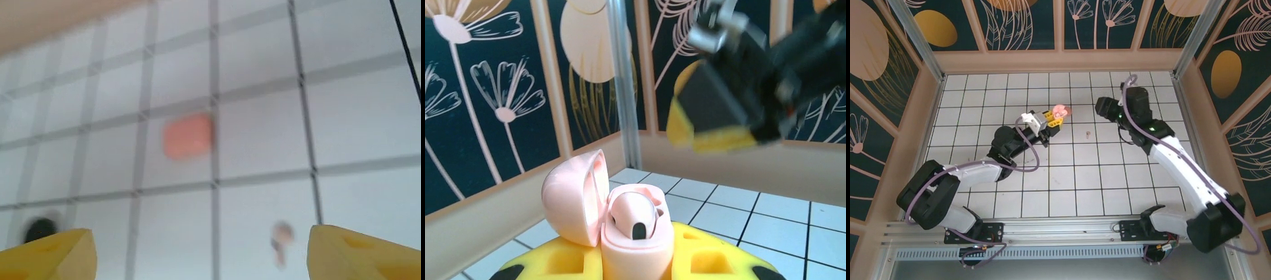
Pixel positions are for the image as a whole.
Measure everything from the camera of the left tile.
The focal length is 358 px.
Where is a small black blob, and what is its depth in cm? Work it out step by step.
Position in the image: (40, 230)
Endpoints: (25, 232), (54, 223)
Apparent size = sqrt((54 - 25)^2 + (232 - 223)^2) = 30 px
Actual size: about 3.7 cm
Depth = focal length * actual size / apparent size = 358 * 3.7 / 30 = 44.2 cm
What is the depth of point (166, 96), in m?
0.452
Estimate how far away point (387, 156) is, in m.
0.306
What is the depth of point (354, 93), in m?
0.342
